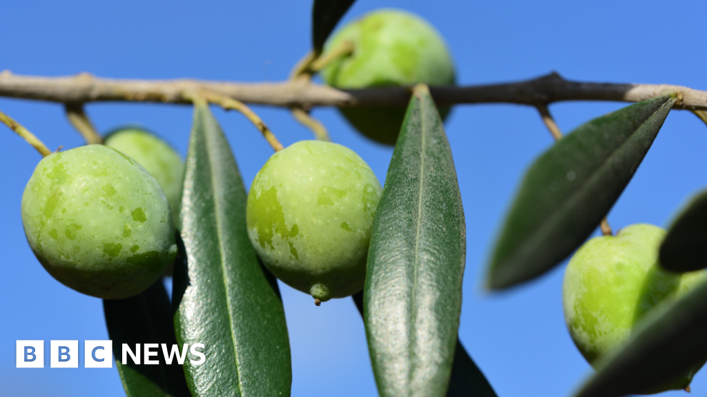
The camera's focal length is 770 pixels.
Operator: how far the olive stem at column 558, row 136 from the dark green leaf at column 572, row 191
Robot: approx. 4.3 centimeters
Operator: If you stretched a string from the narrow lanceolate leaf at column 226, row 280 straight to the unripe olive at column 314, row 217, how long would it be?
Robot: approx. 1.9 centimeters
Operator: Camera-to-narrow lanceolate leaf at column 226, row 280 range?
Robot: approx. 11.7 centimeters
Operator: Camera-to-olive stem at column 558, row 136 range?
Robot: approx. 13.3 centimeters
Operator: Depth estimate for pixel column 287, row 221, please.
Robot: approx. 11.0 centimeters
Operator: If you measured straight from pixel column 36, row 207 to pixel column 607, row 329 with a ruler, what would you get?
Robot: approx. 8.5 centimeters
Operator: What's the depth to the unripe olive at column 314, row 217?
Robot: approx. 10.9 centimeters
